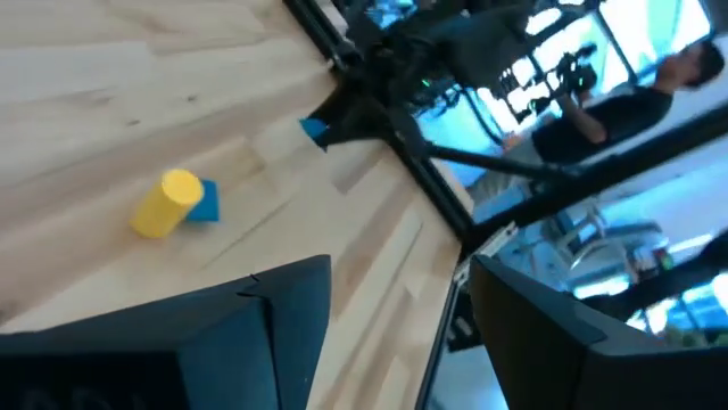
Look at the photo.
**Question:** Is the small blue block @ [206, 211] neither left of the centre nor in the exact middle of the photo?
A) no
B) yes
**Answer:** A

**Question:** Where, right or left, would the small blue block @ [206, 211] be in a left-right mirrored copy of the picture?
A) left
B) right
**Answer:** B

